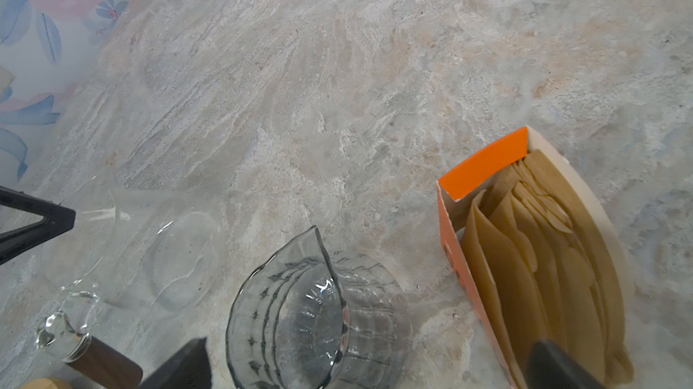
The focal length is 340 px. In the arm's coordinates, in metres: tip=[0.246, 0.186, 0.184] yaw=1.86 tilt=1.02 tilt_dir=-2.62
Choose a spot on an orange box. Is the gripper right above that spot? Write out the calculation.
Orange box: pixel (471, 176)
Going straight down, the gripper lands at: (450, 363)
Gap right in the picture ≈ 0.034 m
Gap up in the picture ≈ 0.076 m
Picture right, in the arm's axes = (cos(yaw), sin(yaw)) = (cos(1.86), sin(1.86)) = (-0.285, 0.958)
Picture up, in the arm's axes = (-sin(yaw), cos(yaw)) = (-0.958, -0.285)
Move = gap right * picture right + gap up * picture up = 0.034 * (-0.285, 0.958) + 0.076 * (-0.958, -0.285) = (-0.082, 0.011) m
Goal = tip + move = (0.246, 0.186) + (-0.082, 0.011) = (0.164, 0.197) m
Length of the move = sqrt((-0.082)^2 + 0.011^2) = 0.083 m
Lined up (within 0.02 m)? 0.083 >= 0.02, so no
